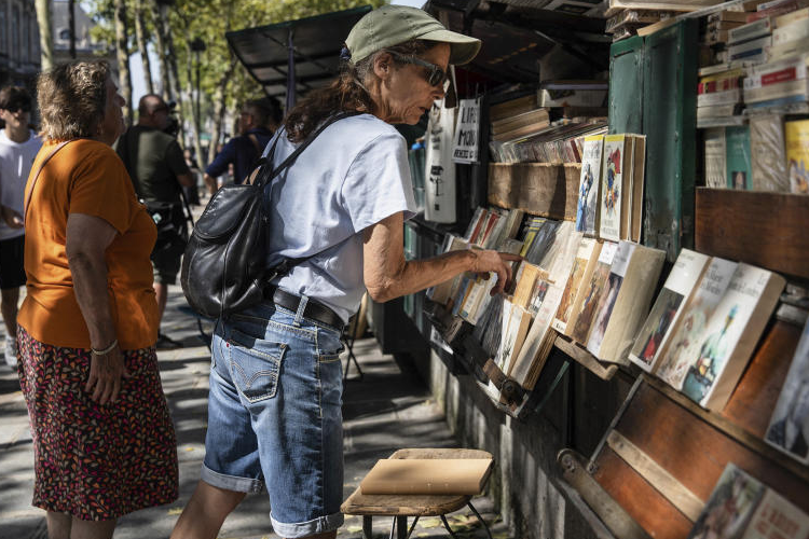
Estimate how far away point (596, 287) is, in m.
2.633
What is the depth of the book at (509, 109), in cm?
432.0
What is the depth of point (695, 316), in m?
2.051
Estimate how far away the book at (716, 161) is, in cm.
230.5
